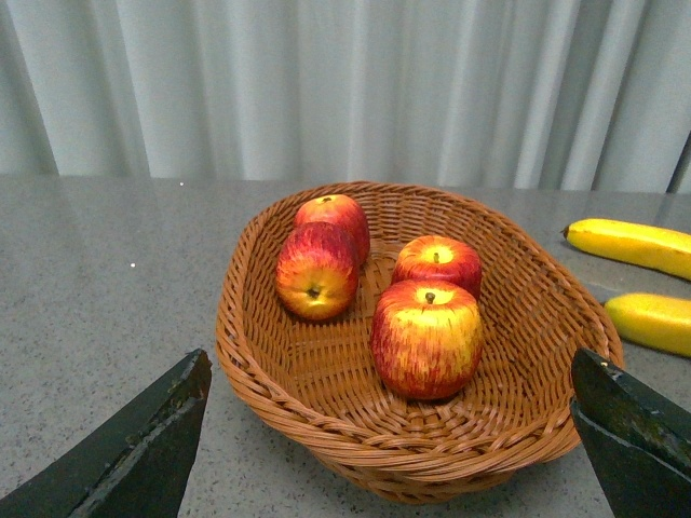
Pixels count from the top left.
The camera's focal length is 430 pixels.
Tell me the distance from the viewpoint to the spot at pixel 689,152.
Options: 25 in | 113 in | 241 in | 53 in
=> 25 in
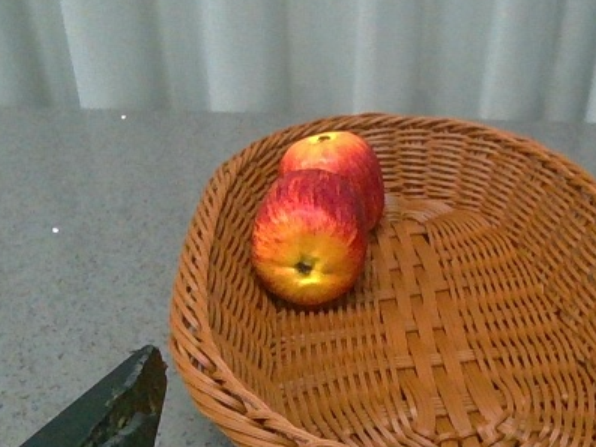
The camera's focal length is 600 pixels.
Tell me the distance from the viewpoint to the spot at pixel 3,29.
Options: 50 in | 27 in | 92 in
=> 27 in
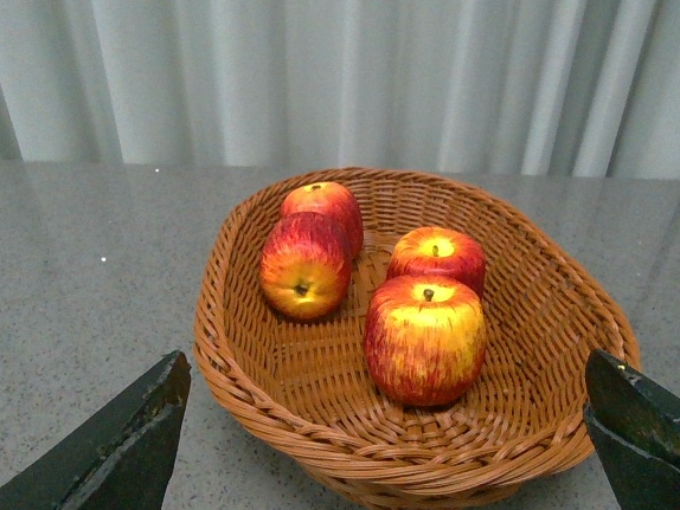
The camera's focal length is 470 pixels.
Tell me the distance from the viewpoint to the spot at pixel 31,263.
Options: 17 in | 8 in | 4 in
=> 17 in
